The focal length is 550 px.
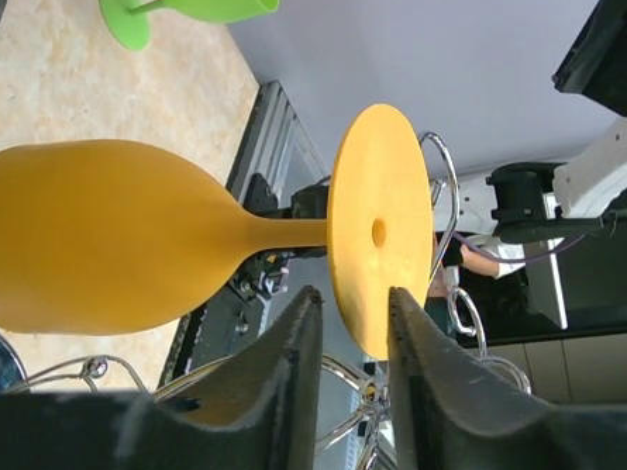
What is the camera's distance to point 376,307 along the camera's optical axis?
0.156m

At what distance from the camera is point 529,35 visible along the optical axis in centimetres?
80.4

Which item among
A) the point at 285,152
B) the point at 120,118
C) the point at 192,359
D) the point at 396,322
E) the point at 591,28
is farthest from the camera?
the point at 285,152

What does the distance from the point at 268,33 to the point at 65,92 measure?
440 mm

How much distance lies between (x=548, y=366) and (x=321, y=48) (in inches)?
149.10

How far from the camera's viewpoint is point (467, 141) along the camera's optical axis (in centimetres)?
98.5

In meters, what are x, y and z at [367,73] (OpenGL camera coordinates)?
(0.090, 0.268, -0.908)

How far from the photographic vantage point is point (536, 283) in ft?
3.851

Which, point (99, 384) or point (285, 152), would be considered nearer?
point (99, 384)

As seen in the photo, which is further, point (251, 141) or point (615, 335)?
point (615, 335)

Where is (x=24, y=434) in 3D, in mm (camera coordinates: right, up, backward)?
(-18, -13, -36)

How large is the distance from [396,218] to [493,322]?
4182 millimetres

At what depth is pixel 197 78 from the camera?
0.725 meters

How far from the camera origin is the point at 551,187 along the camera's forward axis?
67.8cm

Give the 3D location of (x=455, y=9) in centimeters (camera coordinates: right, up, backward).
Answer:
(21.0, 33.3, -79.3)

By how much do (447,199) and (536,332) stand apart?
3699 millimetres

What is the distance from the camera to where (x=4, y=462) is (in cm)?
3.4

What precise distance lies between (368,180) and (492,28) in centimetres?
75.9

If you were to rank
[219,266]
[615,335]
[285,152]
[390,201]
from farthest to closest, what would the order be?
[615,335] > [285,152] > [219,266] > [390,201]

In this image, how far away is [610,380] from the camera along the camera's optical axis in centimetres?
388.6

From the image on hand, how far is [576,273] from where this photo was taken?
4113mm

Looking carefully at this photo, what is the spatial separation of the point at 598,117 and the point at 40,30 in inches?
32.65

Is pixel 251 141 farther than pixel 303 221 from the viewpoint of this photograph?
Yes
